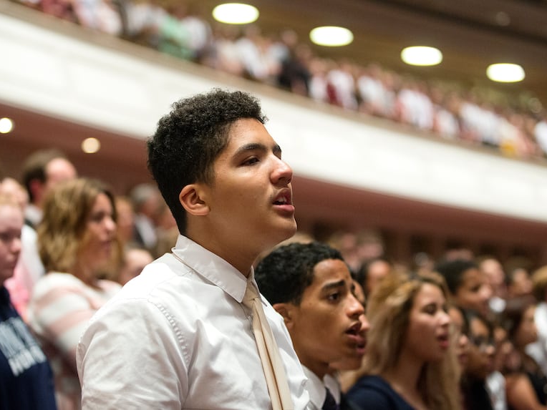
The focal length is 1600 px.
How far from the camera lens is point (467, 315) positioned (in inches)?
341

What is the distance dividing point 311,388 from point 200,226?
1815 millimetres

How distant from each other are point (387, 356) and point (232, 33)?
1570 cm

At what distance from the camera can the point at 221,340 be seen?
3412 mm

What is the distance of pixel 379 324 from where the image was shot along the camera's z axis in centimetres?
712

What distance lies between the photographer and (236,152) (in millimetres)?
3651

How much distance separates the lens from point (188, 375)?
332 centimetres

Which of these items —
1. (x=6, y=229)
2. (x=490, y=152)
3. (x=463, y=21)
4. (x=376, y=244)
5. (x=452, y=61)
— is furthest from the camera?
(x=452, y=61)

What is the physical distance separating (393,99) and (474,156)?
7.65 feet

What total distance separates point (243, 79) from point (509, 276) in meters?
6.33

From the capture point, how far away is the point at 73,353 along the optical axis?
6.20 metres

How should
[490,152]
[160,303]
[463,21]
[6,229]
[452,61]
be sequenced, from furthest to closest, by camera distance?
[452,61] > [490,152] > [463,21] > [6,229] > [160,303]

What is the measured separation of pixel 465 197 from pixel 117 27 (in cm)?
958

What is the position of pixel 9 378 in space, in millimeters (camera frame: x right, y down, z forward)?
(-878, 579, 5329)

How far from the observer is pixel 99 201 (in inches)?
278

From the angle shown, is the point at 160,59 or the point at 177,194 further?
the point at 160,59

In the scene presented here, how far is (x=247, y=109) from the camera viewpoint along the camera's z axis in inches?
150

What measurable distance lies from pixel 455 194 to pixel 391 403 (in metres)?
19.8

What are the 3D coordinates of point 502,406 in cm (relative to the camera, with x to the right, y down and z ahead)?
(134, 118, 933)

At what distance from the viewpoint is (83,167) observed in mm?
21213

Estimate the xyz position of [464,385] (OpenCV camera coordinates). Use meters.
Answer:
(1.01, 0.95, 8.47)

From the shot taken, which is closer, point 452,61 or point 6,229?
point 6,229
